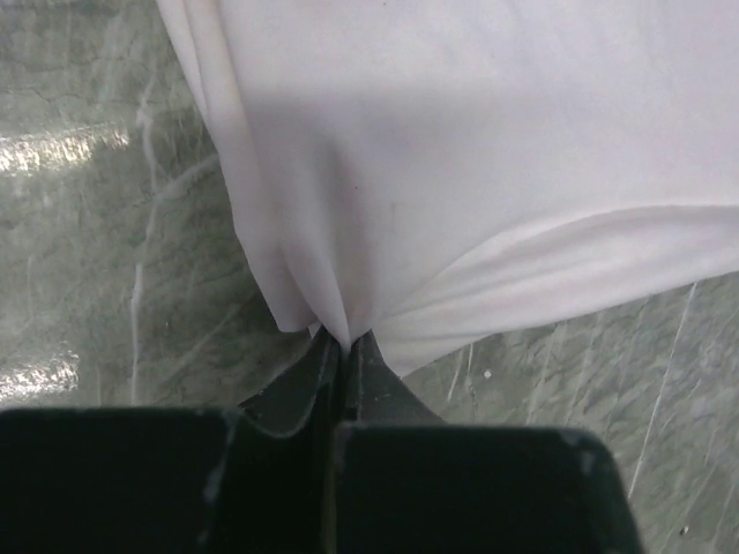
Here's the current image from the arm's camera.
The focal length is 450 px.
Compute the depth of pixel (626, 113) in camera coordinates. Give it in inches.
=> Its depth is about 7.3 in.
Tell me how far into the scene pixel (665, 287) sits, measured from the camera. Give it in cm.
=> Approximately 21.5 cm.
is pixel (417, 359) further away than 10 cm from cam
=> Yes
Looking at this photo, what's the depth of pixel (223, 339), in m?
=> Estimated at 0.156 m.
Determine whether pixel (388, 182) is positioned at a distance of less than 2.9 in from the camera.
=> No
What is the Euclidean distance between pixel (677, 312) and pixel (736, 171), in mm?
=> They're about 87 mm apart.
